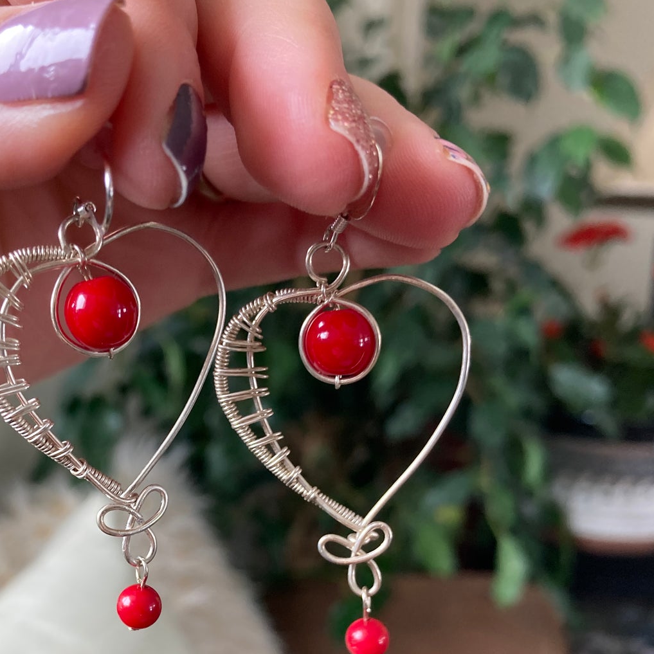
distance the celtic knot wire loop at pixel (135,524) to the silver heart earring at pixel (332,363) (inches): 1.3
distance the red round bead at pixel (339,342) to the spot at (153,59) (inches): 1.7
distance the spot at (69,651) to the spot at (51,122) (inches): 5.4
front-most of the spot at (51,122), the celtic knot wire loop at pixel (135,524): spot at (51,122)
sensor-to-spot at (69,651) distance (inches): 10.7
